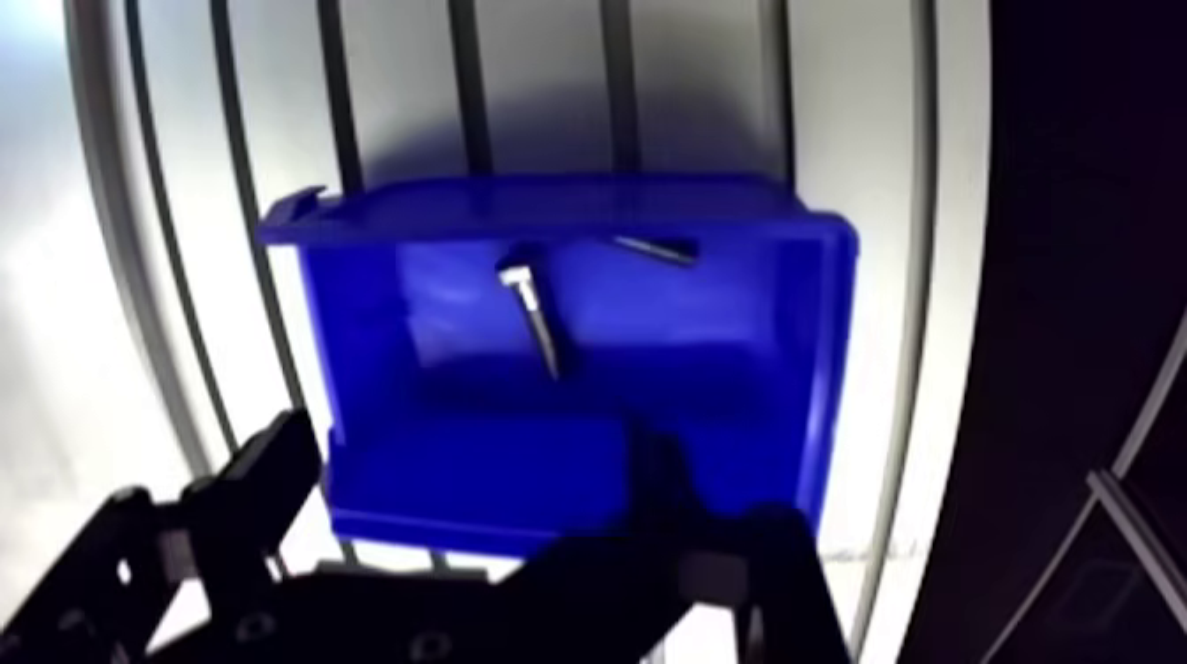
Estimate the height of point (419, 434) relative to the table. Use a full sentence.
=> Measured up from the table, point (419, 434) is at 0.020 m.
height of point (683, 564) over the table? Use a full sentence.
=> Relative to the table, the height of point (683, 564) is 0.129 m.
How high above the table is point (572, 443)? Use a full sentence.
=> Relative to the table, the height of point (572, 443) is 0.019 m.
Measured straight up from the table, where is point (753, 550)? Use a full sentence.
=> Point (753, 550) is 0.130 m above the table.
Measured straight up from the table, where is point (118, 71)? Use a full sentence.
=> Point (118, 71) is 0.000 m above the table.
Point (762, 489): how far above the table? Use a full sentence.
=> Relative to the table, the height of point (762, 489) is 0.045 m.
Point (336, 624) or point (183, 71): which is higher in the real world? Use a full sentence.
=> The one that's higher is point (336, 624).
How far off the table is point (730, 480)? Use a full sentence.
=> Measured up from the table, point (730, 480) is at 0.037 m.
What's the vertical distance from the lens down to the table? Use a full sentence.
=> The camera is 0.222 m above the table.
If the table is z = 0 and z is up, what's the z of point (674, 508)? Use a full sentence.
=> Relative to the table, the height of point (674, 508) is 0.120 m.
